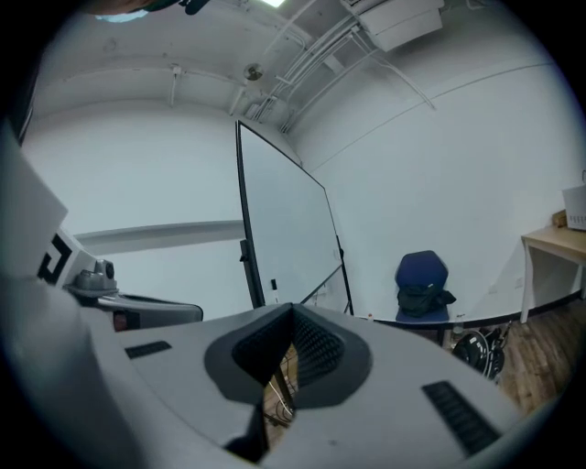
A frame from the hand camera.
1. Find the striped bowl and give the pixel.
Not visible
2. How far would I have to move to get from pixel (253,296) to pixel (369,134) in a straight line, in centimeters?
179.6
3. Point to a black-framed whiteboard, then give the depth in centimeters.
(289,228), 68.1 cm
